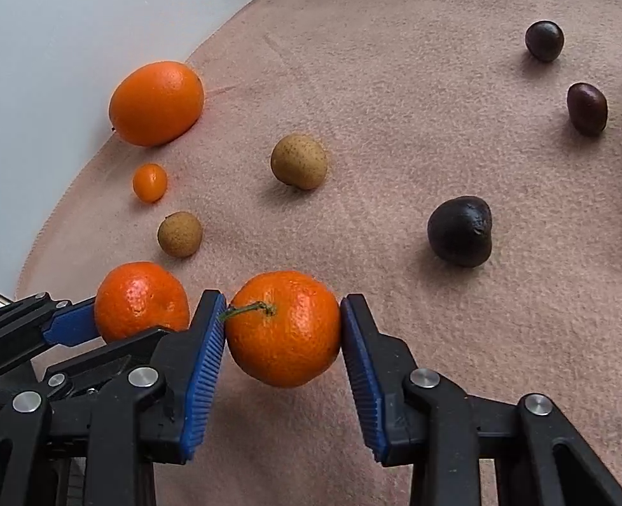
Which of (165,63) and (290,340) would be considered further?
(165,63)

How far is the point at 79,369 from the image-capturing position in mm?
118

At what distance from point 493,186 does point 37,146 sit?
329 millimetres

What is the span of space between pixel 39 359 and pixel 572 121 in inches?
13.76

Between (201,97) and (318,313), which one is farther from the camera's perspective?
(201,97)

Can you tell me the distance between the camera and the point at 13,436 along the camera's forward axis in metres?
0.052

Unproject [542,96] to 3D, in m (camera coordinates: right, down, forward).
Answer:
(0.121, -0.075, 0.164)

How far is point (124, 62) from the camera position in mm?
286

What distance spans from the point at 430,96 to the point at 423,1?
0.360 feet

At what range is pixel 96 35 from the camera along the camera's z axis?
0.255 metres

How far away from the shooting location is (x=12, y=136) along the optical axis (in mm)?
239

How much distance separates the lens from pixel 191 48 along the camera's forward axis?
0.327 metres

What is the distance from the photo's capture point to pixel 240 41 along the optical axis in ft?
1.045

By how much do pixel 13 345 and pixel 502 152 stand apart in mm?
252

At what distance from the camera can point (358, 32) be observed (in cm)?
25.3

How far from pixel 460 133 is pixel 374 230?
0.066 metres

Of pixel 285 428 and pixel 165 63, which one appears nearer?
pixel 285 428

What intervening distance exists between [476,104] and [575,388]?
144 mm

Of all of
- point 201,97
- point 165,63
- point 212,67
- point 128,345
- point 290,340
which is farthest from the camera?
point 212,67

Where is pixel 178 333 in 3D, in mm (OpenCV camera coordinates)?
(-34, 21, 96)

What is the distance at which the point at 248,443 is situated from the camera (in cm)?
14.2

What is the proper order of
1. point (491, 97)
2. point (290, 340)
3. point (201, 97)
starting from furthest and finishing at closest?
point (201, 97) → point (491, 97) → point (290, 340)

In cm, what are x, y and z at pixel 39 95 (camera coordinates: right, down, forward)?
(-22.0, -12.2, 24.2)
